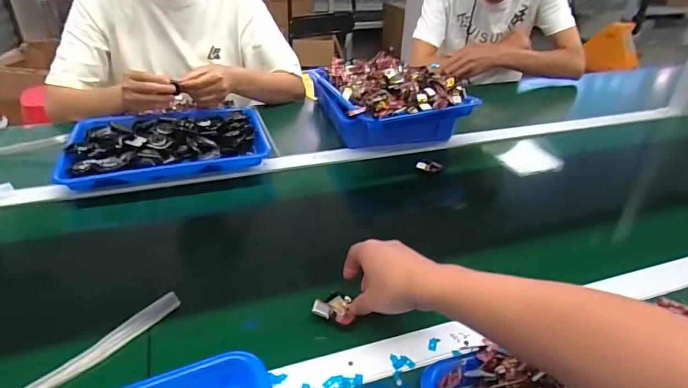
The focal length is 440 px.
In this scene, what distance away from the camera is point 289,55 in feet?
3.41

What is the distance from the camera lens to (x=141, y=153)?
2.280 ft

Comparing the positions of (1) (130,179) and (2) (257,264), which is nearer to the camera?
(1) (130,179)

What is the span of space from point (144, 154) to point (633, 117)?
116.1 cm

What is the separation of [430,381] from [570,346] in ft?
0.46

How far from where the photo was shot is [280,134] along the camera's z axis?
110.8 cm

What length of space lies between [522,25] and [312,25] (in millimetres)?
1501

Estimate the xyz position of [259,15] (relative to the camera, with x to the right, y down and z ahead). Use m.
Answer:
(-0.192, -0.407, 0.995)

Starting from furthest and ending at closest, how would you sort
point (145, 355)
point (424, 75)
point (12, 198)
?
point (424, 75) → point (12, 198) → point (145, 355)

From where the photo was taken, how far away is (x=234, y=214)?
1.22 metres

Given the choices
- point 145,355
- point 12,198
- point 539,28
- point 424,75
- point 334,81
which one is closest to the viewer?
point 145,355

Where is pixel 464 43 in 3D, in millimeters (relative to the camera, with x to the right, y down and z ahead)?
(339, -421, 1227)

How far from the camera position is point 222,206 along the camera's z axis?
1221 mm

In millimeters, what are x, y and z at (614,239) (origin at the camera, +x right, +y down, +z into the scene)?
(802, 135, 1295)

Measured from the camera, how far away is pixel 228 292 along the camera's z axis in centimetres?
130.5

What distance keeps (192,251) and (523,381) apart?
112.5 cm

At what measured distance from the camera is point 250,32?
38.97 inches

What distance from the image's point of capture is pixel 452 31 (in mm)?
1217

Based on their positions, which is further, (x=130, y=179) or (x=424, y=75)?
(x=424, y=75)

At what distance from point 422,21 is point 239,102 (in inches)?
21.22

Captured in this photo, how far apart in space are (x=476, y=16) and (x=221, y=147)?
83.6cm

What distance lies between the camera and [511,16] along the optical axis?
3.916 feet
